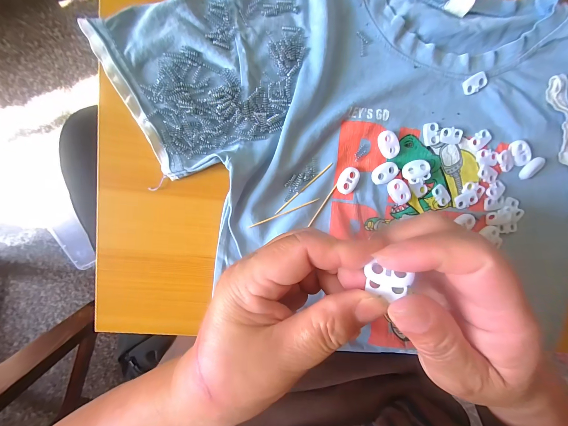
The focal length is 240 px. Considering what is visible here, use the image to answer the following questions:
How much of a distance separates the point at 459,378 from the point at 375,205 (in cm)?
12.4

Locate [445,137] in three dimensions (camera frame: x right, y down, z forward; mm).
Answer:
(134, -63, 199)

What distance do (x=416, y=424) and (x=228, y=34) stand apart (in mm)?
295

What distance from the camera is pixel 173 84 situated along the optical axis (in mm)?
175

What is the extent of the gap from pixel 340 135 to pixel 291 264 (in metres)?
0.125

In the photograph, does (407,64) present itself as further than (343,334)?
Yes

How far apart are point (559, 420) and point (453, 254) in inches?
5.88

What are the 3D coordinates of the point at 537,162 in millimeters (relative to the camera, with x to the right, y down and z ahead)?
(214, -43, 203)

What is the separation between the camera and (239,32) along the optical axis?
0.174 meters

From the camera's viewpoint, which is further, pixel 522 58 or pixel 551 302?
pixel 551 302

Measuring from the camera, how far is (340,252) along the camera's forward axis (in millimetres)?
114

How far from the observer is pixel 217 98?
177 mm

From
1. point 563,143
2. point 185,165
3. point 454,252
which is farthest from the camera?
point 563,143

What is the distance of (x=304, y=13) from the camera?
0.178m

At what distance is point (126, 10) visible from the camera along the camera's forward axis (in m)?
0.165

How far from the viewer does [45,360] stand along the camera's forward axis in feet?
1.624

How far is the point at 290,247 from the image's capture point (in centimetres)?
11.4

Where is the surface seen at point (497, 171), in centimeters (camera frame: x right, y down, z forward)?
(18.4, -3.6, 20.7)

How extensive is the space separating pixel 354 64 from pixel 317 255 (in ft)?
0.524

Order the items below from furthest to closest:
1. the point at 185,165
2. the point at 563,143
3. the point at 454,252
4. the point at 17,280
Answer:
the point at 17,280 > the point at 563,143 > the point at 185,165 > the point at 454,252

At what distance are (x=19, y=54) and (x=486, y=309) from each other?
3.515 ft

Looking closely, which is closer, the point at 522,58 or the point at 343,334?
the point at 343,334

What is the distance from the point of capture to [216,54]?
17.3cm
